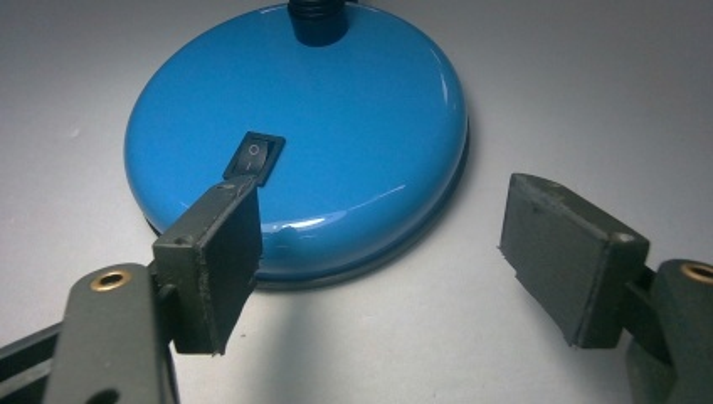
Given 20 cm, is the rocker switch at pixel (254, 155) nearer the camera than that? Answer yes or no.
Yes
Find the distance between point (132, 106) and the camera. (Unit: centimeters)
That's 18 cm.
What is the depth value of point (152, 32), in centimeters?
It's roughly 21 cm from the lens.
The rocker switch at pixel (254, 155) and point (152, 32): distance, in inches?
The distance is about 6 in.
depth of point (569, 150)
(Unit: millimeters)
That's 151 mm.
